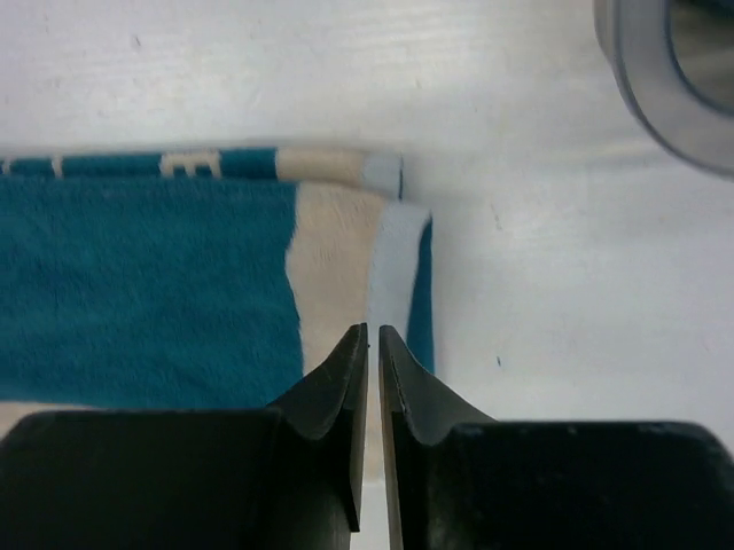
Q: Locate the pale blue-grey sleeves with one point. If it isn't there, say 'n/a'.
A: n/a
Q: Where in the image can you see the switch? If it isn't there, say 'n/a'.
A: n/a
Q: Point to the towel. If it isn't there, say 'n/a'.
A: (139, 287)
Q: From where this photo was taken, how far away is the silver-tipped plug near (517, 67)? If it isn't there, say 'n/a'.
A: n/a
